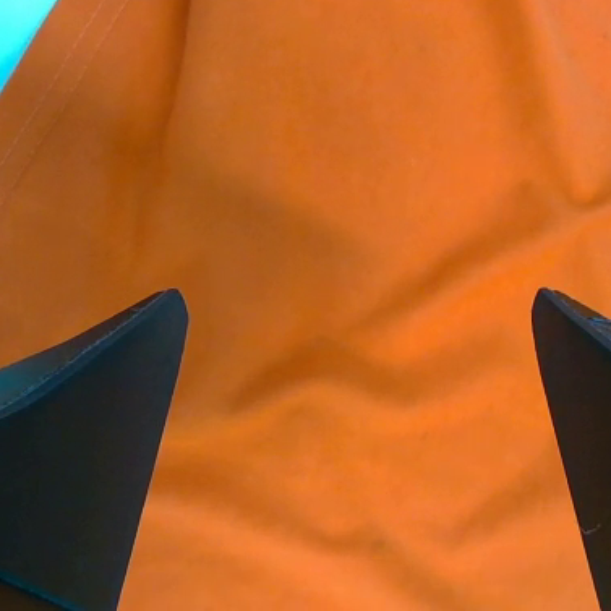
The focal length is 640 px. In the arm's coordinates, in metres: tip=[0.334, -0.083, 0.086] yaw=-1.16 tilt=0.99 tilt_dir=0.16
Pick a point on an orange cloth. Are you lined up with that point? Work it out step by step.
Orange cloth: at (357, 91)
Going straight down, the gripper lands at: (280, 294)
Offset right in the image ≈ 0.028 m
Offset up in the image ≈ 0.074 m
Image right, in the arm's axes = (cos(yaw), sin(yaw)) = (cos(-1.16), sin(-1.16)) = (0.399, -0.917)
Image up, in the arm's axes = (-sin(yaw), cos(yaw)) = (0.917, 0.399)
Move = offset right × image right + offset up × image up = 0.028 × (0.399, -0.917) + 0.074 × (0.917, 0.399) = (0.079, 0.004) m
Goal = tip + move = (0.334, -0.083) + (0.079, 0.004) = (0.413, -0.079) m
Length of the move = √(0.079² + 0.004²) = 0.079 m
Lined up (within 0.02 m)? 0.079 ≥ 0.02, so no
